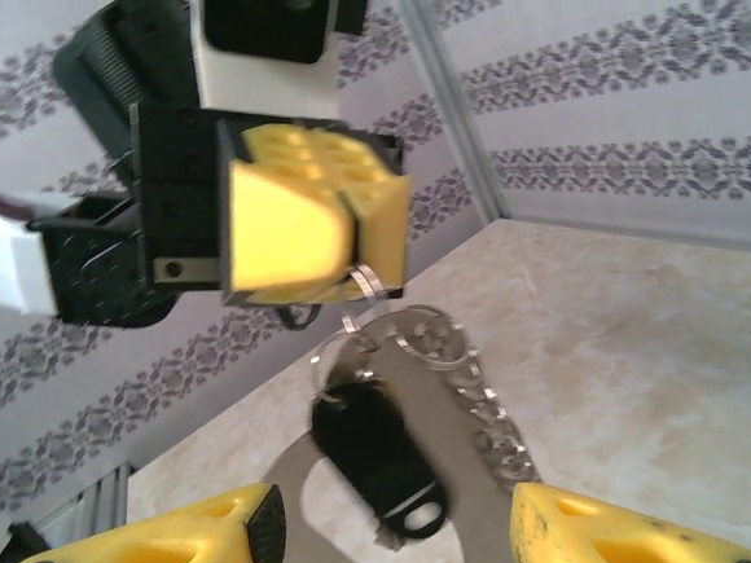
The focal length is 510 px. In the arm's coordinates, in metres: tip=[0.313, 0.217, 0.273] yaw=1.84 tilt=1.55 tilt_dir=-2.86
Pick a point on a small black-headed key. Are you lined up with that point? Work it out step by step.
Small black-headed key: pixel (374, 447)
Spot straight below the gripper: below the picture
Offset right in the picture ≈ -0.012 m
Offset up in the picture ≈ 0.033 m
Picture right, in the arm's axes = (cos(yaw), sin(yaw)) = (cos(1.84), sin(1.84)) = (-0.266, 0.964)
Picture up, in the arm's axes = (-sin(yaw), cos(yaw)) = (-0.964, -0.266)
Move = offset right · picture right + offset up · picture up = -0.012 · (-0.266, 0.964) + 0.033 · (-0.964, -0.266) = (-0.029, -0.020) m
New position = tip + move = (0.313, 0.217) + (-0.029, -0.020) = (0.284, 0.197) m
Length of the move = √((-0.029)² + (-0.020)²) = 0.035 m
Lined up (within 0.02 m)? 0.035 ≥ 0.02, so no
